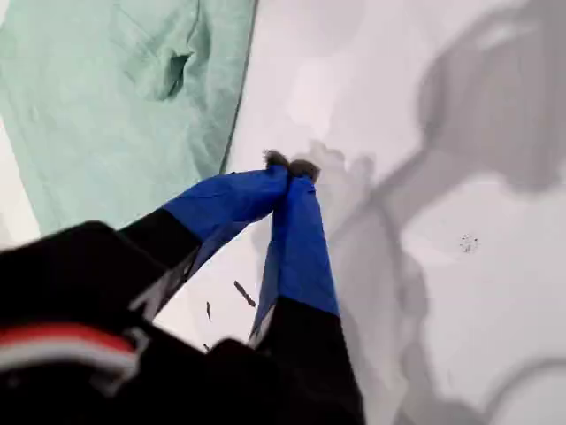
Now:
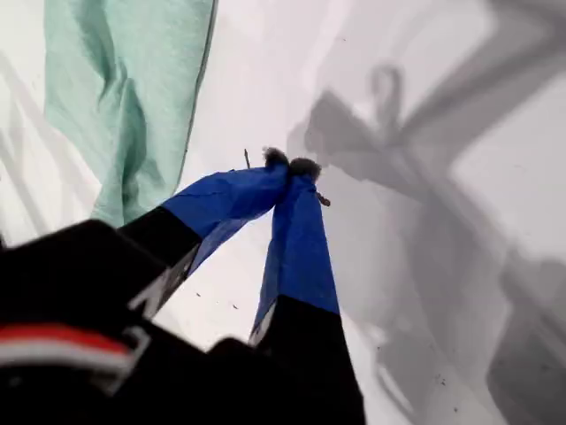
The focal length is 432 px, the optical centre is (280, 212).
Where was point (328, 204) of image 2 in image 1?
hidden
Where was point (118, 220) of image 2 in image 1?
hidden
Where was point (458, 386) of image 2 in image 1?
out of view
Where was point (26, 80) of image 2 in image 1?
out of view
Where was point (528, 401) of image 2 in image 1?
out of view
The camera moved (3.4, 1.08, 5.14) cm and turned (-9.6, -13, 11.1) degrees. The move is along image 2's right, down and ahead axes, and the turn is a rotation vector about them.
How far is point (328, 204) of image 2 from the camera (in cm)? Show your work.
Same point in image 1: hidden, so can't triangulate
Depth by eye: about 19.0 cm
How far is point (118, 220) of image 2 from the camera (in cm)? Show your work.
Same point in image 1: hidden, so can't triangulate
Depth by eye: about 27.9 cm
